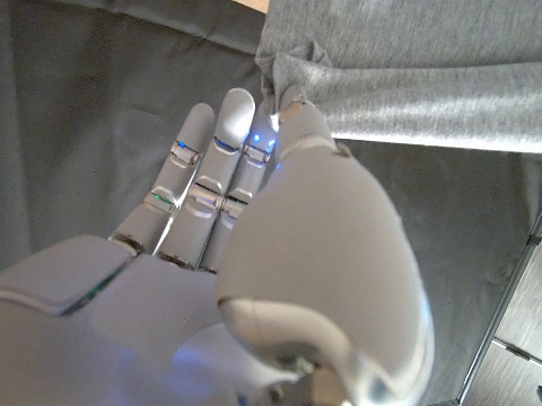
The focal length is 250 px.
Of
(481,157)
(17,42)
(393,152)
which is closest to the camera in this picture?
(17,42)

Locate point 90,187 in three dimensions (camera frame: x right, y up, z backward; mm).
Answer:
(-235, 18, -295)

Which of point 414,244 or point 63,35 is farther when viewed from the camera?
point 414,244

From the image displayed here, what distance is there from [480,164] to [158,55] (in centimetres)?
70.8

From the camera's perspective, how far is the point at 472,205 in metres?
0.678

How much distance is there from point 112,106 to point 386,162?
1.550 feet

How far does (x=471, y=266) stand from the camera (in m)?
0.752

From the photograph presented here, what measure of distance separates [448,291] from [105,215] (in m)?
0.838

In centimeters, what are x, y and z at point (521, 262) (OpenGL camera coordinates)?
(73.4, -16.6, -85.9)

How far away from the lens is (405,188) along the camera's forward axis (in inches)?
21.96

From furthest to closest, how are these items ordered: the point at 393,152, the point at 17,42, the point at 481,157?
the point at 481,157, the point at 393,152, the point at 17,42

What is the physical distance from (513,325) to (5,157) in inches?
83.83

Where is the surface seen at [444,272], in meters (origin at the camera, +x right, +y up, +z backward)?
(0.432, -0.165, -0.703)

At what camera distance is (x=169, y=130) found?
0.325 meters

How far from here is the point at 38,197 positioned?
0.271 metres

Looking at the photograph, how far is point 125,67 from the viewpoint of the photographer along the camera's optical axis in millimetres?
286

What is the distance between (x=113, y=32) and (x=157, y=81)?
2.57 inches

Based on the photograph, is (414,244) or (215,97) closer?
(215,97)

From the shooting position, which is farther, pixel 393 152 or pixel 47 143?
pixel 393 152

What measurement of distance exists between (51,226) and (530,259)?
120.7cm

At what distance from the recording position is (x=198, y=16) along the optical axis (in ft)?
1.021

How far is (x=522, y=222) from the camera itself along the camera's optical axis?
801 mm

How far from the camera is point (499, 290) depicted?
2.801 ft
